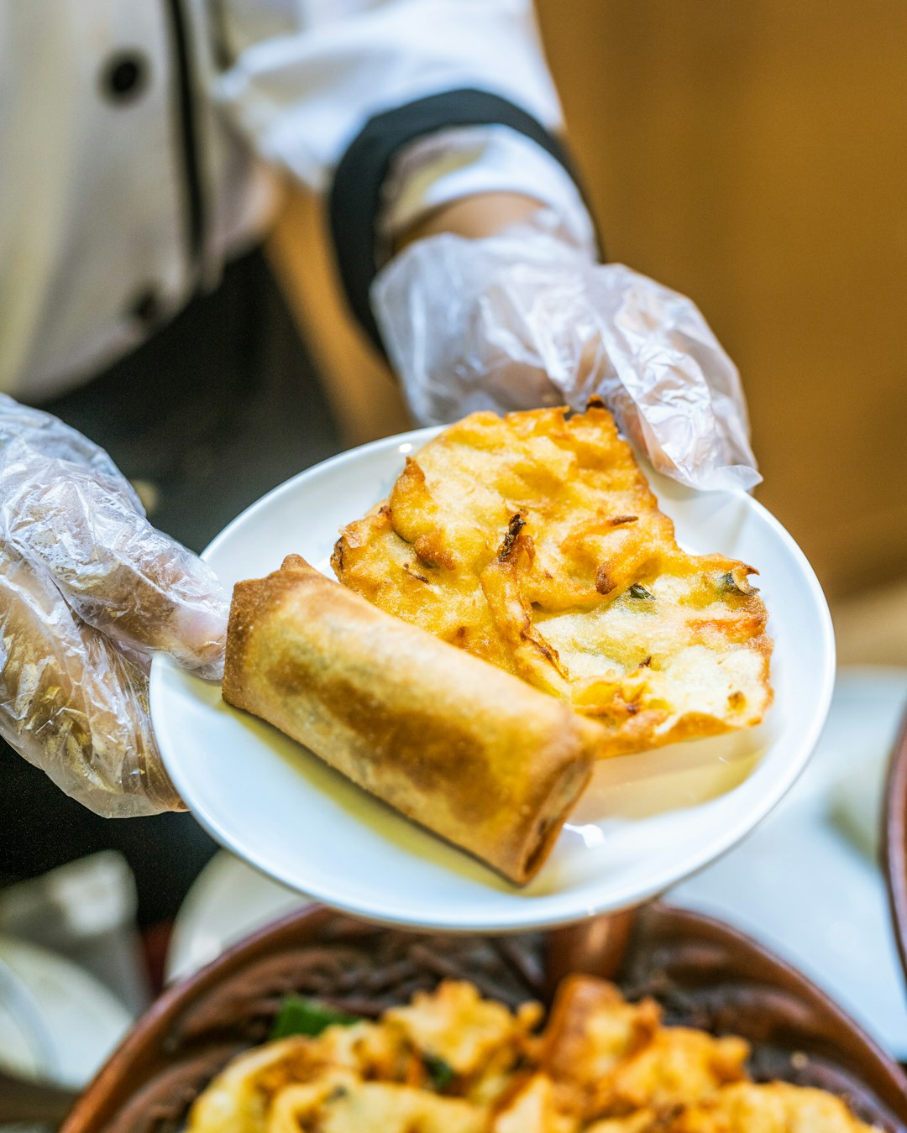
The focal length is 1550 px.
### camera to the golden fried fritter at (566, 576) distance pls
about 17.7 inches

### i need the depth for the clear plastic glove at (563, 347)
about 20.5 inches

### I'd like to know the distance between the white ceramic plate at (610, 815) and the golden fried fritter at (566, 576).
about 2.9 inches

### Tell me how far into the scene the white ceramic plate at (610, 815) sits, measured from the camera.
about 16.4 inches

### Could you work out the distance between the clear plastic glove at (563, 347) and the fried spring roll at (407, 715)?
about 6.6 inches

### Along the viewing direction, how far away is the green scallion piece at (306, 1017)?
about 21.4 inches

